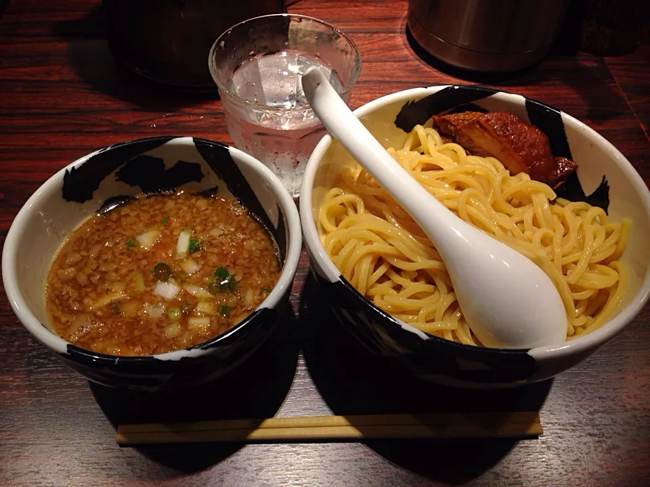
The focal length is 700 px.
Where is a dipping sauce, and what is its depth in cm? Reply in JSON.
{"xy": [159, 274], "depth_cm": 33.9}
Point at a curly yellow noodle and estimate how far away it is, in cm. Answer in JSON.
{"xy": [489, 209], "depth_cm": 34.8}
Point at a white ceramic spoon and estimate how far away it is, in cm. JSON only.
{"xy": [462, 246], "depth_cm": 31.1}
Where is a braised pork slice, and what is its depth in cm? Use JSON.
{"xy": [507, 144], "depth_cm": 35.9}
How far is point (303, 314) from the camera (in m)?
0.36
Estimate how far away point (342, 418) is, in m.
0.33
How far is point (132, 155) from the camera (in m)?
0.35
